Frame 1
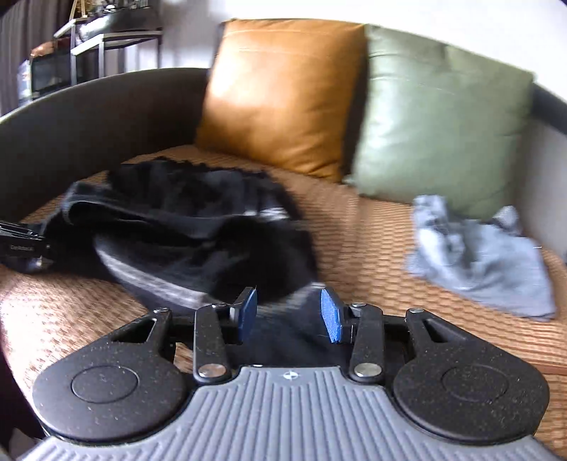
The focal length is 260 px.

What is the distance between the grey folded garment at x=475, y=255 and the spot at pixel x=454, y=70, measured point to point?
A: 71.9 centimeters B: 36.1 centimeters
B: 36.1 centimeters
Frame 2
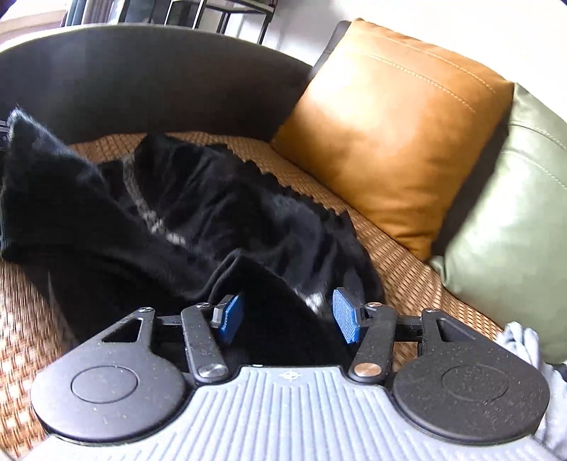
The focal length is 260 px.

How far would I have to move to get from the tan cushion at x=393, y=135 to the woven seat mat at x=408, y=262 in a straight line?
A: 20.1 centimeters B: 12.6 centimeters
A: 20.1 centimeters
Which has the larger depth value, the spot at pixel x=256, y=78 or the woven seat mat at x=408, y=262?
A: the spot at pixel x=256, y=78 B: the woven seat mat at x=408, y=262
A: the spot at pixel x=256, y=78
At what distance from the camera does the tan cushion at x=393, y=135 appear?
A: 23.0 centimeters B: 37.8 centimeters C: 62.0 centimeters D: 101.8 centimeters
B: 37.8 centimeters
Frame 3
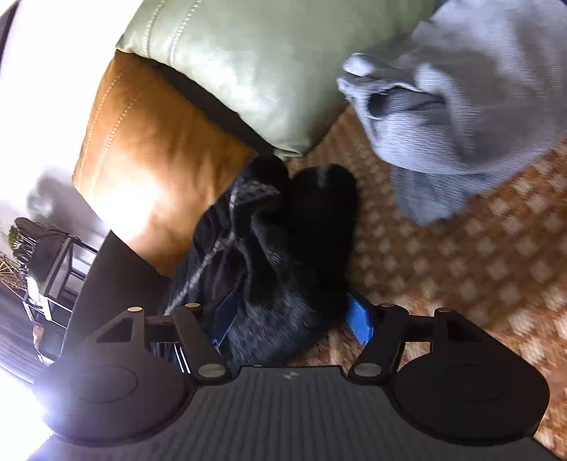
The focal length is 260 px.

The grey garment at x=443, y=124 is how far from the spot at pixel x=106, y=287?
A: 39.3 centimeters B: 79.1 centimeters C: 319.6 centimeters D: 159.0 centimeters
B: 79.1 centimeters
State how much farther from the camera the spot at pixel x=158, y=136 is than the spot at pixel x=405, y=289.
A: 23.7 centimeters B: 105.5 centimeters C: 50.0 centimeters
A: 23.7 centimeters
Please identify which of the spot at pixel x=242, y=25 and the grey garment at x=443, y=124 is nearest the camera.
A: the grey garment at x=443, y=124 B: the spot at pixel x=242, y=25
A: the grey garment at x=443, y=124
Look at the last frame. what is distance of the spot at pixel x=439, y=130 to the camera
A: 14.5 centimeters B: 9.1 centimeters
B: 9.1 centimeters
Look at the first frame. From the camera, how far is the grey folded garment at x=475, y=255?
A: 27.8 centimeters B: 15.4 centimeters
A: 27.8 centimeters
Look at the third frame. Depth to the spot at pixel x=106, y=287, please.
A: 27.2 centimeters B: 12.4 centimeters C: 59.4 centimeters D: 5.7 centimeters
C: 59.4 centimeters
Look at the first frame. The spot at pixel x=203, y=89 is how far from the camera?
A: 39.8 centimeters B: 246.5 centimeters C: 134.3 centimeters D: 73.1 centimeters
D: 73.1 centimeters
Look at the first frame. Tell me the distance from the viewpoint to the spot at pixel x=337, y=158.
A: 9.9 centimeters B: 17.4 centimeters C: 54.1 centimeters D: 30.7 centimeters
C: 54.1 centimeters
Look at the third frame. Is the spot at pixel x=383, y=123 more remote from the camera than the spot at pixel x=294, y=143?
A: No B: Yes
A: No
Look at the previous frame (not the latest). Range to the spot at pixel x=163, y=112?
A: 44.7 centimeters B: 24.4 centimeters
A: 44.7 centimeters
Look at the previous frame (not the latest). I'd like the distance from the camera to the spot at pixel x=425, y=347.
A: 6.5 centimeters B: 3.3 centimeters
A: 6.5 centimeters
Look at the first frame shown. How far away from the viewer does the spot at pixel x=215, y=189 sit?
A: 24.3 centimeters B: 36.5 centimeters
B: 36.5 centimeters
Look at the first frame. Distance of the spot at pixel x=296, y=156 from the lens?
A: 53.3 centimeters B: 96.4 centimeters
A: 53.3 centimeters
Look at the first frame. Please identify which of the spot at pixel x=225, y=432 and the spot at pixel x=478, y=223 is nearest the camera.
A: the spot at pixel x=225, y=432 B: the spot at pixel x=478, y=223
A: the spot at pixel x=225, y=432
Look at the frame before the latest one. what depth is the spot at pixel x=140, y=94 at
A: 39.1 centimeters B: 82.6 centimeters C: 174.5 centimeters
A: 39.1 centimeters
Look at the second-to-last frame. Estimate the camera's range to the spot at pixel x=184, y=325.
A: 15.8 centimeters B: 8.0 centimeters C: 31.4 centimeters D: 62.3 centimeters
B: 8.0 centimeters
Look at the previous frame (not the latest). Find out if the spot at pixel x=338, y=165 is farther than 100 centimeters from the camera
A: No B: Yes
A: No
